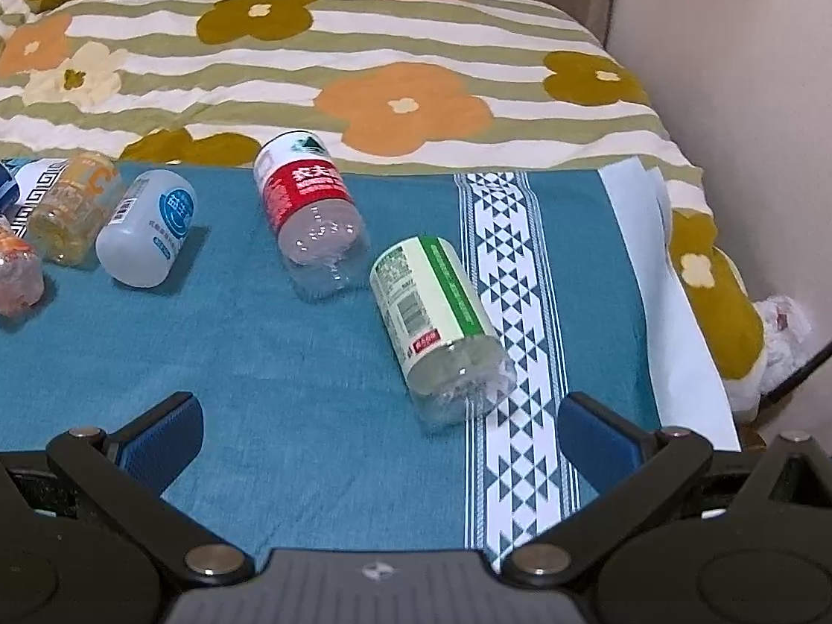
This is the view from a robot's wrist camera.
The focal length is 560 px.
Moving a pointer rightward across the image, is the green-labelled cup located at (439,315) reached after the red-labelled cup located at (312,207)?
yes
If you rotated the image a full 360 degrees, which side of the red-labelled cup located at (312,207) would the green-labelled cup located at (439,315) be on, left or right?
right
